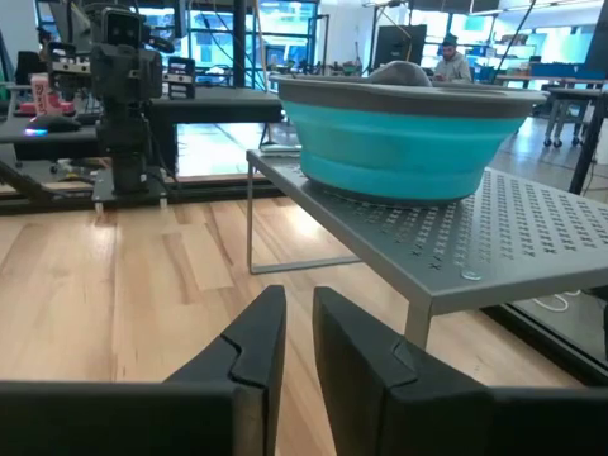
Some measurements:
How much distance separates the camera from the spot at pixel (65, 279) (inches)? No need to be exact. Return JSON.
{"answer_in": 18}
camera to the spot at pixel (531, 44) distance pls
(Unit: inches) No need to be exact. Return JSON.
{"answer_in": 166}
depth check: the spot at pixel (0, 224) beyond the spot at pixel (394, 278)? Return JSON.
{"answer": true}
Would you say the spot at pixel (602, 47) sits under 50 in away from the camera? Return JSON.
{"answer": false}
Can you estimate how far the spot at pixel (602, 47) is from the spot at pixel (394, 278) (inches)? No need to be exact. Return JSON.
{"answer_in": 123}
